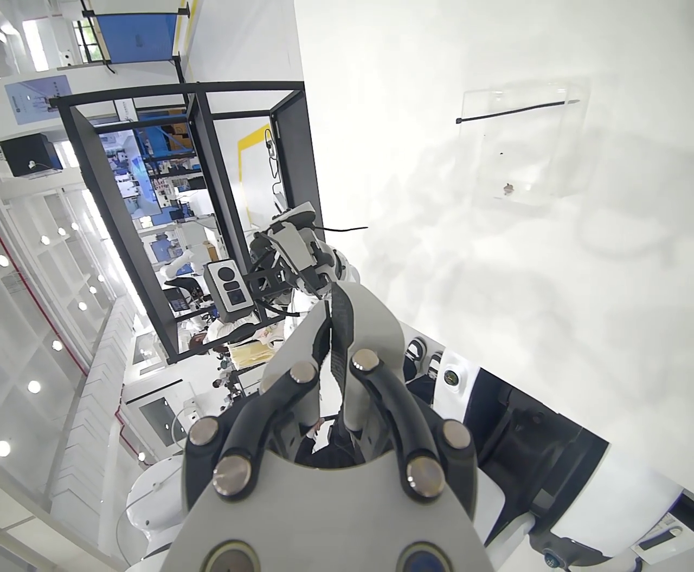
Q1. Would you say the point at <259, 443> or the point at <406, 72> is farther from the camera?
A1. The point at <406, 72>

Q2. The point at <231, 159> or the point at <323, 101>: which one is nearer the camera?
A2. The point at <323, 101>

Q3. Next: the point at <334, 88> or the point at <156, 530>, which is closer to the camera?
A3. The point at <156, 530>

Q4. Quick one: depth of the point at <264, 410> in cm? No need to be exact. Spell it out.
A4. Seven centimetres

Q5. What is the true 3D distance from the point at <156, 530> to the point at <231, 159> in cm? No need to be exact. Spell it out.
A5. Three hundred sixty-six centimetres

